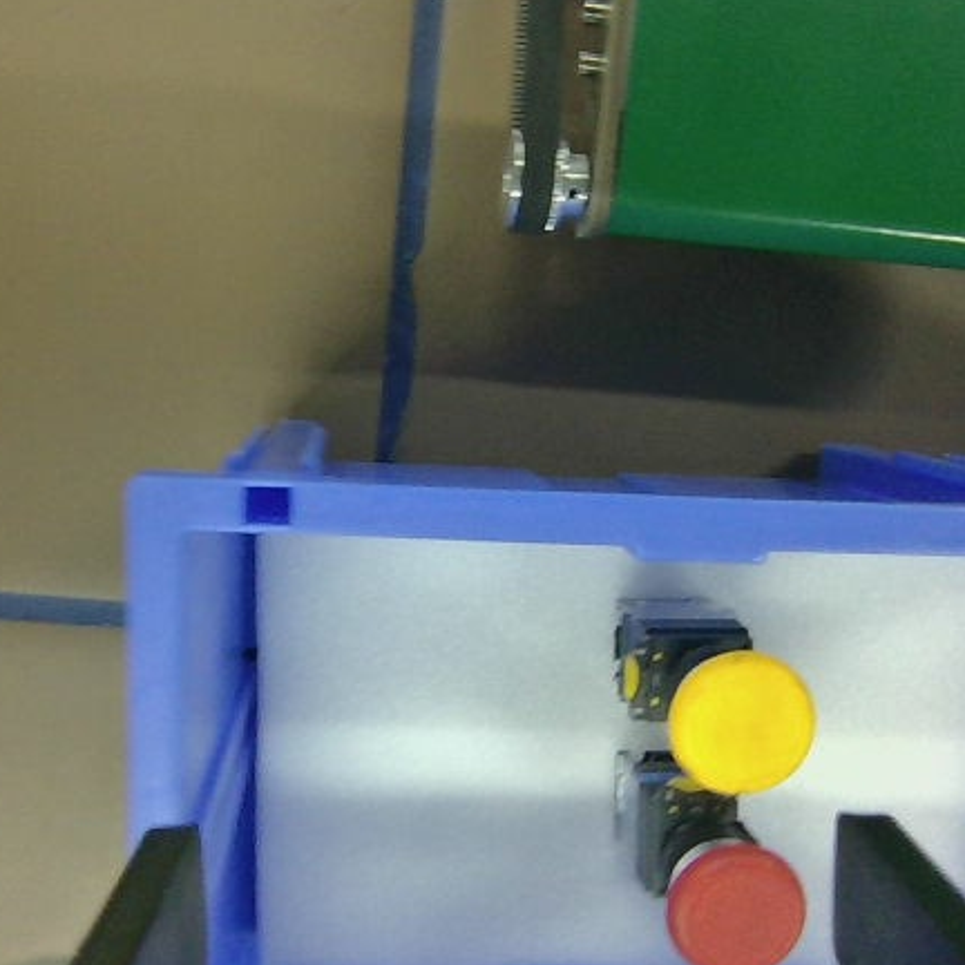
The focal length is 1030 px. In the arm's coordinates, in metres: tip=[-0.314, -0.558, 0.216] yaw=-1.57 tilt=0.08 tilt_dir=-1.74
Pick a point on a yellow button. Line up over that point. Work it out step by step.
Yellow button: pixel (740, 720)
Going straight down, the gripper lands at: (432, 589)
Gap right in the image: about 0.074 m
Gap up in the image: about -0.019 m
Image right, in the arm's axes = (cos(yaw), sin(yaw)) = (cos(-1.57), sin(-1.57)) = (0.001, -1.000)
Image up, in the arm's axes = (-sin(yaw), cos(yaw)) = (1.000, 0.001)
Move = gap right * image right + gap up * image up = 0.074 * (0.001, -1.000) + (-0.019) * (1.000, 0.001) = (-0.019, -0.074) m
Goal = tip + move = (-0.314, -0.558) + (-0.019, -0.074) = (-0.333, -0.632) m
Distance to move = sqrt((-0.019)^2 + (-0.074)^2) = 0.076 m
Lined up already (within 0.02 m)? 0.076 >= 0.02, so no
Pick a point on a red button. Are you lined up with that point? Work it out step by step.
Red button: pixel (736, 908)
Going straight down, the gripper lands at: (432, 589)
Gap right in the image: about 0.075 m
Gap up in the image: about -0.071 m
Image right, in the arm's axes = (cos(yaw), sin(yaw)) = (cos(-1.57), sin(-1.57)) = (0.001, -1.000)
Image up, in the arm's axes = (-sin(yaw), cos(yaw)) = (1.000, 0.001)
Move = gap right * image right + gap up * image up = 0.075 * (0.001, -1.000) + (-0.071) * (1.000, 0.001) = (-0.071, -0.075) m
Goal = tip + move = (-0.314, -0.558) + (-0.071, -0.075) = (-0.385, -0.633) m
Distance to move = sqrt((-0.071)^2 + (-0.075)^2) = 0.103 m
Lined up (within 0.02 m)? 0.103 >= 0.02, so no
